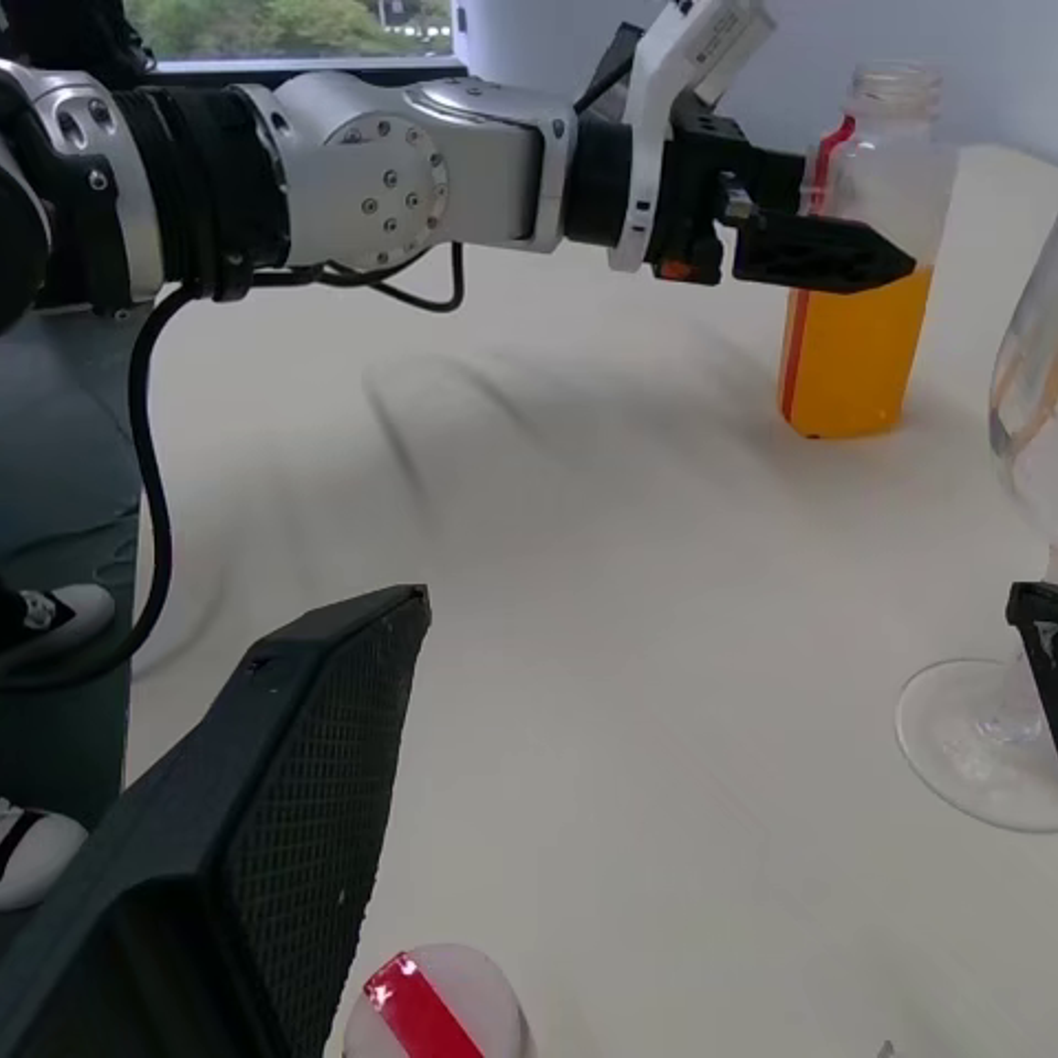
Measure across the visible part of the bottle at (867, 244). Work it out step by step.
Actual span ≈ 15.5 cm
Opposite edges: (825, 438), (906, 65)
Apparent span = √((906 − 825)² + (438 − 65)²) = 382 px
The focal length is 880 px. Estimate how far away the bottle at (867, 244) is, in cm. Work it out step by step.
Depth = focal length × actual span ÷ apparent span = 880 × 15.5 ÷ 382 = 35.7 cm
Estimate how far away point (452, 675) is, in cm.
28.9
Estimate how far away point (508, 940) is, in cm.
21.7
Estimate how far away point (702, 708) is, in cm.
27.9
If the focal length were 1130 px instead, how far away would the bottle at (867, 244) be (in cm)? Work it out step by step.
Depth = focal length × actual span ÷ apparent span = 1130 × 15.5 ÷ 382 = 45.9 cm
